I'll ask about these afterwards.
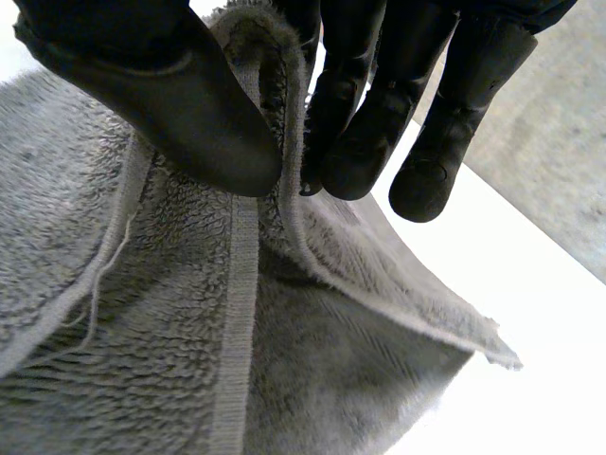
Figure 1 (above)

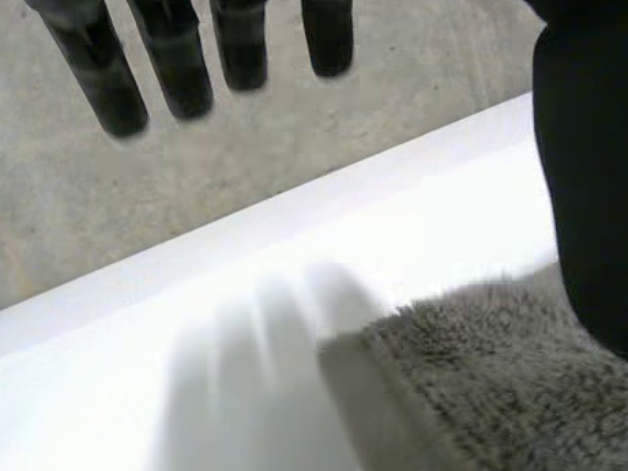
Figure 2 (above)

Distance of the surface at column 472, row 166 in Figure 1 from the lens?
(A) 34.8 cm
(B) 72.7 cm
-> (B)
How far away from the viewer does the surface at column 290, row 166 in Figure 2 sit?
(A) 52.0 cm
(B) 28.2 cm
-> (A)
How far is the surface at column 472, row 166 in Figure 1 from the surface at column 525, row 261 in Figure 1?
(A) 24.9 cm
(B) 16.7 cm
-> (A)
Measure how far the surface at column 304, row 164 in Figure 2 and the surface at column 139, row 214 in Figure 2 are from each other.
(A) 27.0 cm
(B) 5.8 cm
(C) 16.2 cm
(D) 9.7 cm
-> (C)
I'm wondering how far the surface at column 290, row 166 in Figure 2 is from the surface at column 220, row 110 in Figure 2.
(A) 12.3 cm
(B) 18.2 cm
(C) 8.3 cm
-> (C)
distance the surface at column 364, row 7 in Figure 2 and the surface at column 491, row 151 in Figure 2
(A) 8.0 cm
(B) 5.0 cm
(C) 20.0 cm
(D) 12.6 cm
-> (C)
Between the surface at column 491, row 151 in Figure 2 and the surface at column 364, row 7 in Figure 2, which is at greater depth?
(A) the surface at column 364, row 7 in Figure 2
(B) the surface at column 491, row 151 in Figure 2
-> (A)
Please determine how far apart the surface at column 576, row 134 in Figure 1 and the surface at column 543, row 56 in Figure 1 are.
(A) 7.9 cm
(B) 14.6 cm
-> (B)
